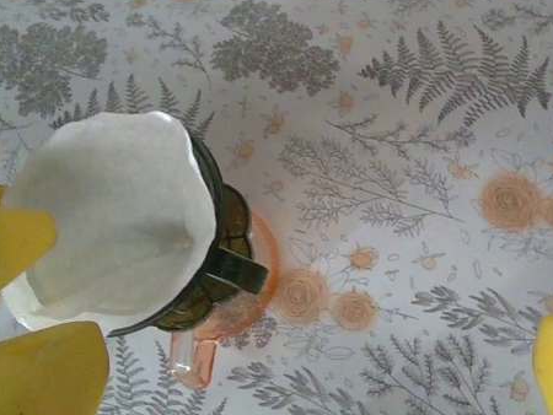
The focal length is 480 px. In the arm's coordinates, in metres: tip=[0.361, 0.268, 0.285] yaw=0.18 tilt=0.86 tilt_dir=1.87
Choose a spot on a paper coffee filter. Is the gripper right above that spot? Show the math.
Paper coffee filter: pixel (118, 181)
Going straight down, the gripper lands at: (371, 362)
Error right in the image: about -0.116 m
Error up in the image: about 0.084 m
Image right, in the arm's axes = (cos(yaw), sin(yaw)) = (cos(0.18), sin(0.18)) = (0.984, 0.179)
Image up, in the arm's axes = (-sin(yaw), cos(yaw)) = (-0.179, 0.984)
Move = error right * image right + error up * image up = -0.116 * (0.984, 0.179) + 0.084 * (-0.179, 0.984) = (-0.129, 0.062) m
Target = tip + move = (0.361, 0.268) + (-0.129, 0.062) = (0.232, 0.330) m
Distance to move = sqrt((-0.129)^2 + 0.062^2) = 0.143 m
Lined up (within 0.02 m)? 0.143 >= 0.02, so no
